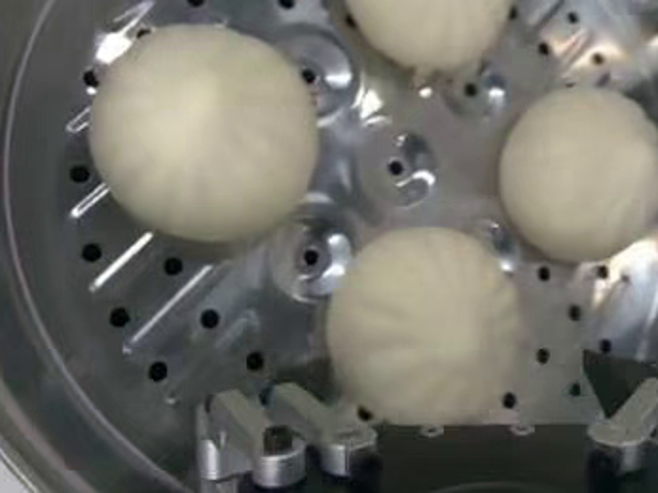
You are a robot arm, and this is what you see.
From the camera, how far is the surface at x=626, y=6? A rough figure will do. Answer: I'd estimate 27 cm.
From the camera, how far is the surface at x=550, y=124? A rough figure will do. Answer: I'd estimate 24 cm.
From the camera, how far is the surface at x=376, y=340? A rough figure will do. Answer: I'd estimate 24 cm.
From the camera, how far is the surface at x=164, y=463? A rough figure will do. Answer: I'd estimate 23 cm.
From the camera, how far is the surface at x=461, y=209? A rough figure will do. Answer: I'd estimate 26 cm.
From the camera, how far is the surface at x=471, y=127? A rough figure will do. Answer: I'd estimate 27 cm.
